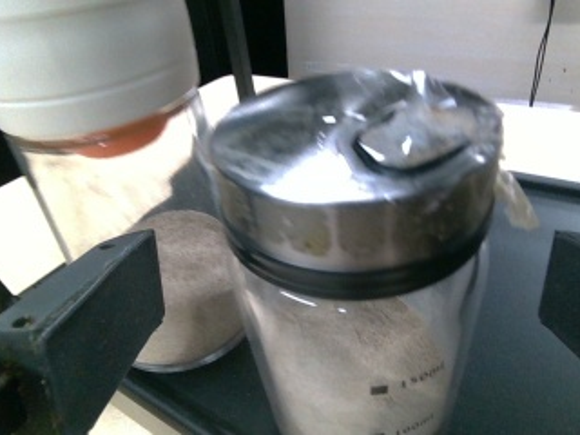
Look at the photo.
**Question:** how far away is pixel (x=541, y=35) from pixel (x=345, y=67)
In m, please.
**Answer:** around 0.81m

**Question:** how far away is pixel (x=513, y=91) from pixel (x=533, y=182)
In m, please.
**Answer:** around 1.43m

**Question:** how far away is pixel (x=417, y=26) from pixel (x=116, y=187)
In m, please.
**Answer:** around 1.72m

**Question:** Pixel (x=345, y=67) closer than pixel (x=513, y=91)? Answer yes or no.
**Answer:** no

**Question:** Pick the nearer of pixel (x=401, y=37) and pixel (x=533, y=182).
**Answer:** pixel (x=533, y=182)

